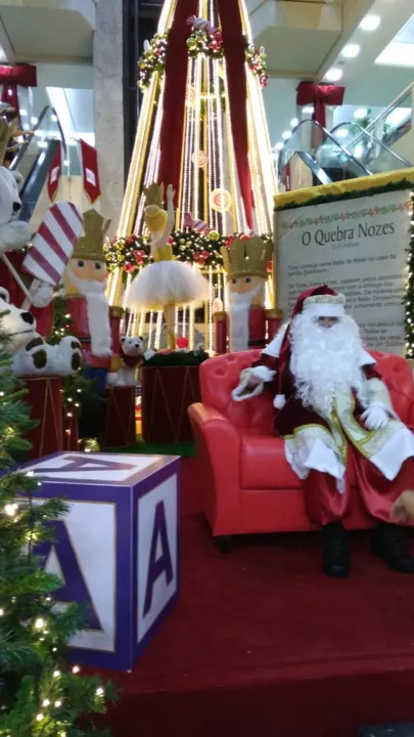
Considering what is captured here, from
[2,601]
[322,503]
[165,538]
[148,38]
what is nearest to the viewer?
[2,601]

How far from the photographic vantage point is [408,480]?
2346 millimetres

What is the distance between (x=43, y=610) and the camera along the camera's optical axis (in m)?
1.17

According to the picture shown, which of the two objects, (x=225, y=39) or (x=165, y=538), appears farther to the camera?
(x=225, y=39)

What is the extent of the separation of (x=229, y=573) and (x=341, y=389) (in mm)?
985

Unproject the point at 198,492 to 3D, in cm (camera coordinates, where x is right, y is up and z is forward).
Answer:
(-5, -80, 348)

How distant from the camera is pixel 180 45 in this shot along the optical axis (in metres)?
6.65

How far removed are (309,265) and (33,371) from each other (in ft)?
11.8

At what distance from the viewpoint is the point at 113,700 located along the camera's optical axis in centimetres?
125

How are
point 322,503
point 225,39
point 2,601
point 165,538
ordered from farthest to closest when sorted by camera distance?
point 225,39 → point 322,503 → point 165,538 → point 2,601

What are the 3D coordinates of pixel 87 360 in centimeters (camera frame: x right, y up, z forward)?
(-97, 6, 439)

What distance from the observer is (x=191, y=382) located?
15.8 ft

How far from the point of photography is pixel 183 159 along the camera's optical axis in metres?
6.94

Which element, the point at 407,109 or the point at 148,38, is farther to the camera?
the point at 148,38

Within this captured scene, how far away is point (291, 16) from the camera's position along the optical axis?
1027 cm

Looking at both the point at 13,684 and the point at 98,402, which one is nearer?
the point at 13,684

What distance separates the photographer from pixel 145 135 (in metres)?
6.97

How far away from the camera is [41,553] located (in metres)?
1.63

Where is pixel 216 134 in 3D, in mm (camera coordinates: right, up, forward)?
(121, 3062, 7070)

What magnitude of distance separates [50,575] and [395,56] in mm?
12641

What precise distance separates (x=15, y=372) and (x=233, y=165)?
4988 mm

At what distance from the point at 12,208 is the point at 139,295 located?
278 centimetres

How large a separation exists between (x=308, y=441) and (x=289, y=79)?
11881 mm
